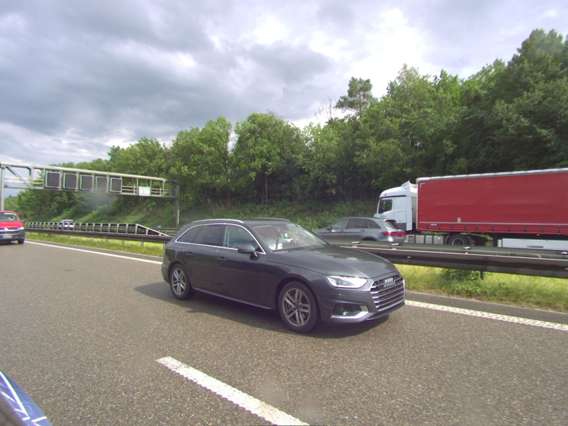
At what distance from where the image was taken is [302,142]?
45706 mm

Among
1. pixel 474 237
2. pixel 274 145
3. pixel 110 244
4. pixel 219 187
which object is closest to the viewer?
pixel 474 237

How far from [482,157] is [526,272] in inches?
1173

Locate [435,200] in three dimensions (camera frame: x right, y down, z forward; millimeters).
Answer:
(8395, -677, 19453)

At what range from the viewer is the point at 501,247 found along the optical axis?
8.65 m

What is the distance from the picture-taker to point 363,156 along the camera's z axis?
39.2 m

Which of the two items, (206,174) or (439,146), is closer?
(439,146)

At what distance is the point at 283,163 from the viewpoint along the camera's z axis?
51745 mm

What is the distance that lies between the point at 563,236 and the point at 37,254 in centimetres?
2333

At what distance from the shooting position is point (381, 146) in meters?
38.1

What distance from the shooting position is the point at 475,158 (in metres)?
33.0

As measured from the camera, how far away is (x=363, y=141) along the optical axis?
39865mm

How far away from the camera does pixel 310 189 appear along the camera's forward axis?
4378cm

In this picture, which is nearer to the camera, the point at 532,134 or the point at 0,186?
the point at 532,134

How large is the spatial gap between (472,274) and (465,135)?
3383 centimetres

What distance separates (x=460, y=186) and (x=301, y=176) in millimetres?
31201

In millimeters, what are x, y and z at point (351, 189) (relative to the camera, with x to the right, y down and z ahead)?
(8625, -2856, 44511)

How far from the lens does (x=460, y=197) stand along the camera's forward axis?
60.7 ft

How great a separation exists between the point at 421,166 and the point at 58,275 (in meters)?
33.6

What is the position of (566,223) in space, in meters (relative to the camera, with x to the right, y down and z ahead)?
(12.68, 0.43, 15.60)

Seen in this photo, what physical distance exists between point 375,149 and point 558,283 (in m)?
34.5

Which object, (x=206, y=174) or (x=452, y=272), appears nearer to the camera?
(x=452, y=272)

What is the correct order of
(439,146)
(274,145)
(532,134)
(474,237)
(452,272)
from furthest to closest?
(274,145) > (439,146) > (532,134) > (474,237) > (452,272)
